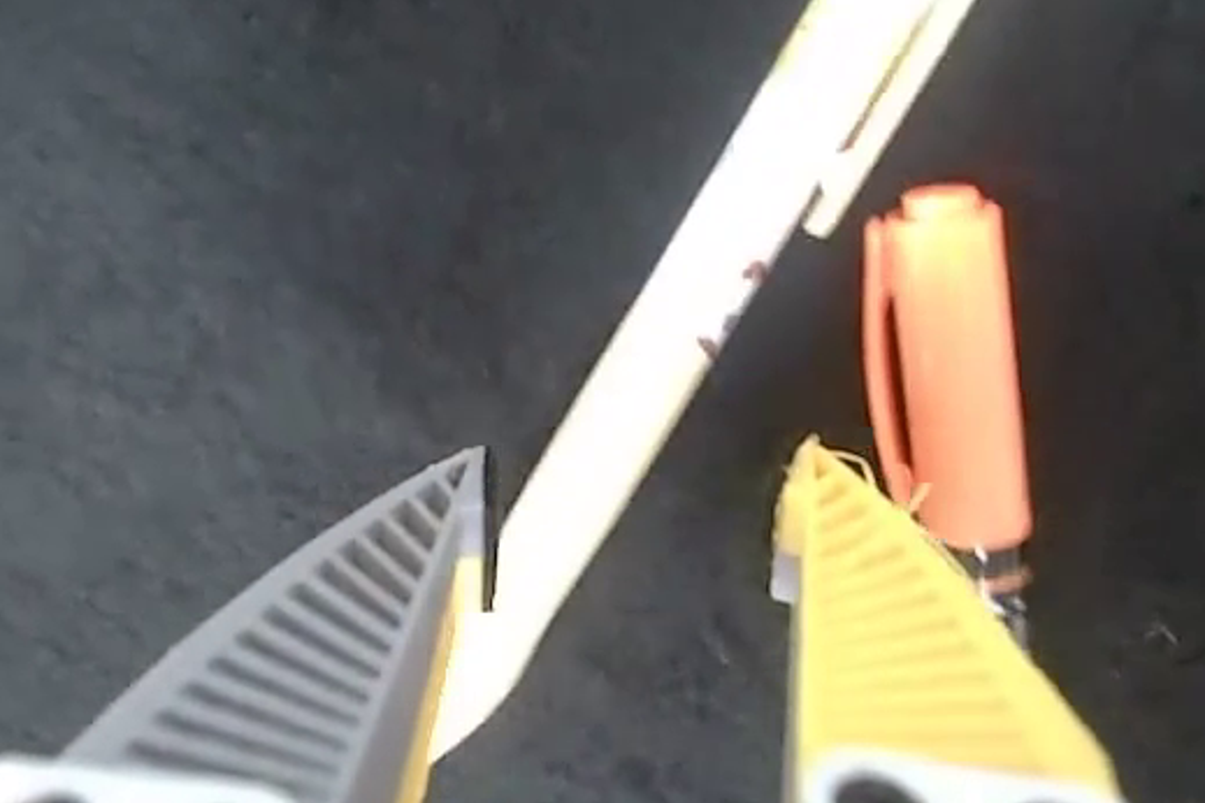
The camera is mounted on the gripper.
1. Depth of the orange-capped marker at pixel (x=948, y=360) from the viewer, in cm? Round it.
13cm
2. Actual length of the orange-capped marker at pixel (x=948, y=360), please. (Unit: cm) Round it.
5cm
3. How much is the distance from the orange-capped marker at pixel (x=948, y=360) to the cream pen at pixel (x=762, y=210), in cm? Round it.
3cm
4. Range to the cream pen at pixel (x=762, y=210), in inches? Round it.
5in
